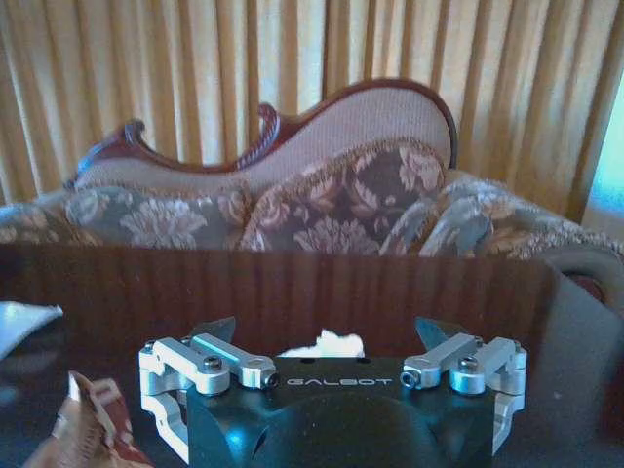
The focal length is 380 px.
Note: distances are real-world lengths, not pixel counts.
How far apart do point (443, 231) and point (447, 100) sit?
4.621ft

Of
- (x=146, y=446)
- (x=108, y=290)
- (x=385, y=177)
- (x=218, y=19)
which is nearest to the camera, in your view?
(x=146, y=446)

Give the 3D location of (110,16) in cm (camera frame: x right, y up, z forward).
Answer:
(-102.0, 114.2, 195.6)

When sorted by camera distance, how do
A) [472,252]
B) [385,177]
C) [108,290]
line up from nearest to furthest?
[108,290] < [472,252] < [385,177]

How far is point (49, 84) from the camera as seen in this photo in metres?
2.08

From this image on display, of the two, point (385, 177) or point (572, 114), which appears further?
point (572, 114)

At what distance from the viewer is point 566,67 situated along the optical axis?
6.695 feet

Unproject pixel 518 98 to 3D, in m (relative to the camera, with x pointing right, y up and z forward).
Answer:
(1.159, 0.757, 2.082)

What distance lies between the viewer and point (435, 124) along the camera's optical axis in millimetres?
1559

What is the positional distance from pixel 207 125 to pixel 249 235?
97.6cm

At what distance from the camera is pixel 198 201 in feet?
4.89

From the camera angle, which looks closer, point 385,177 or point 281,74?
point 385,177

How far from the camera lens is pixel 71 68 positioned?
2047mm

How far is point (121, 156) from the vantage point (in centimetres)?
163.4

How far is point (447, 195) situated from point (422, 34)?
113.3cm

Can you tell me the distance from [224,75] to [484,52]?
1390 mm

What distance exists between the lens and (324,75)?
2.00 metres

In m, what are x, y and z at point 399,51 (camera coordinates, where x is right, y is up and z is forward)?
(0.488, 0.988, 2.021)

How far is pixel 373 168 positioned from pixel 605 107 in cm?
159.1

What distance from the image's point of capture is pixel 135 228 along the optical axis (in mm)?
1441

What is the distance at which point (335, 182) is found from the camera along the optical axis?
1404 millimetres

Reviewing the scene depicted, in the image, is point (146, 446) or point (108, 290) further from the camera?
point (108, 290)

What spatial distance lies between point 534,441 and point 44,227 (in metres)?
1.58
